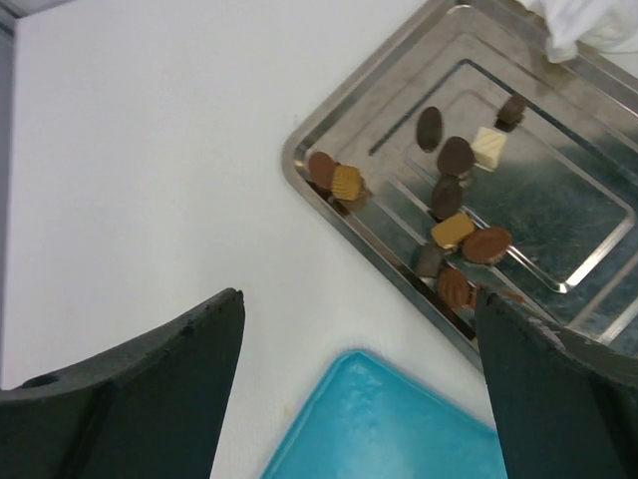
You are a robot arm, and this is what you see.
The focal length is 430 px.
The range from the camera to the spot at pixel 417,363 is 0.331 m.
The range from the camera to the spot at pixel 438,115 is 0.363 m.
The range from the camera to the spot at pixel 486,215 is 0.342 m.
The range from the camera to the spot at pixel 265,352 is 0.369 m.
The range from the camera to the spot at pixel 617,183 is 0.317 m.
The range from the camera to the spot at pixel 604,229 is 0.312 m.
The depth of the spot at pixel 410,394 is 0.325 m.
